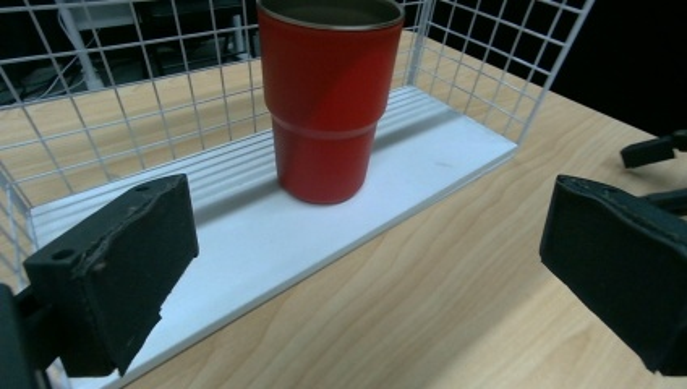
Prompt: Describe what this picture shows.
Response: A red cup with a metallic rim sits on a white board bordered by white wire mesh on a light wooden table, with two black gripper fingers in the foreground.

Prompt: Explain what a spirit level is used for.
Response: A spirit level is used to check whether a surface is perfectly horizontal or vertical.

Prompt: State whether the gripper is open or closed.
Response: It is open.

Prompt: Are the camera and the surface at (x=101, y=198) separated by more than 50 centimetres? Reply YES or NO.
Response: NO

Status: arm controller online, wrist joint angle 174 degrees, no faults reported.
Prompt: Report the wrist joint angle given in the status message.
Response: The wrist joint angle is 174 degrees.

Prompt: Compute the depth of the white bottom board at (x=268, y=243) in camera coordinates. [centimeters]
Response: 24 centimetres

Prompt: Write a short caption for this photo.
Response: A red tumbler stands on a white board between the jaws of a gripper.

